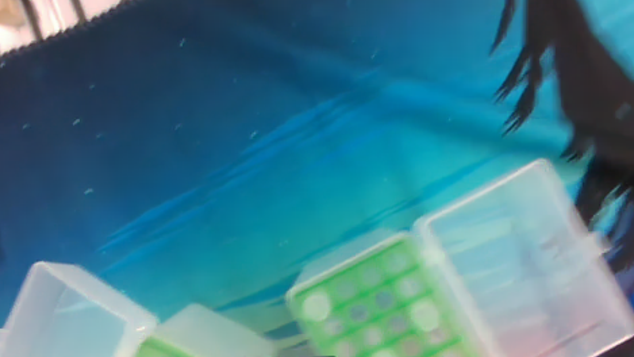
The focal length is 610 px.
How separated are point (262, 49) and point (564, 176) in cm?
26.6

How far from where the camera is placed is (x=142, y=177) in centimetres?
51.0

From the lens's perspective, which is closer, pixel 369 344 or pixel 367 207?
pixel 369 344

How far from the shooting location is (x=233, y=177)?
509mm

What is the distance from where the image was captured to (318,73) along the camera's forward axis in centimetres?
50.8

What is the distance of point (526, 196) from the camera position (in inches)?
19.83

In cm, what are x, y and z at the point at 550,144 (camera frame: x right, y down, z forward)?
(18.6, -2.7, 49.7)

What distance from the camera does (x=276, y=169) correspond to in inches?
20.01

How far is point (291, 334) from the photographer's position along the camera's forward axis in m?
0.506

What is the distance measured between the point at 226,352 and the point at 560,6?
39.3 cm

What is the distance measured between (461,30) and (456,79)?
1.55 inches

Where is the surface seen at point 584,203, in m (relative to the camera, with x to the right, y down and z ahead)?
(0.216, 0.021, 0.503)

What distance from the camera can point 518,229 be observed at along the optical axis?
19.83 inches

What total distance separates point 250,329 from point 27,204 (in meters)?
0.216

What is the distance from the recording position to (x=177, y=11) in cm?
51.0

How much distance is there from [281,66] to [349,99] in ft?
0.203

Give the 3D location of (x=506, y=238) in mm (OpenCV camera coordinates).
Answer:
(154, 49, 504)

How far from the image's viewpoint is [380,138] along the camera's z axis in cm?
50.7

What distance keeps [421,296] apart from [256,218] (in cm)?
18.3

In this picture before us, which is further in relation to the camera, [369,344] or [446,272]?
[446,272]
